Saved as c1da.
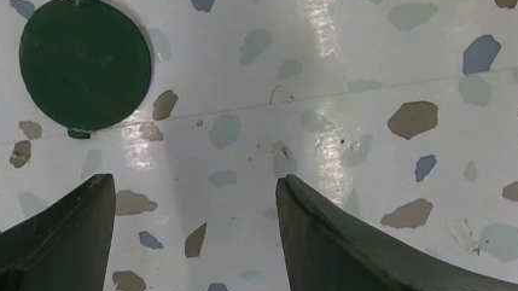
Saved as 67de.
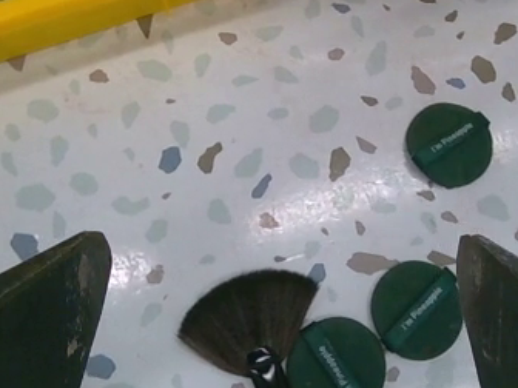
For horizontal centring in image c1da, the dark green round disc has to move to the right.
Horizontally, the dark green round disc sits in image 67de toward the right.
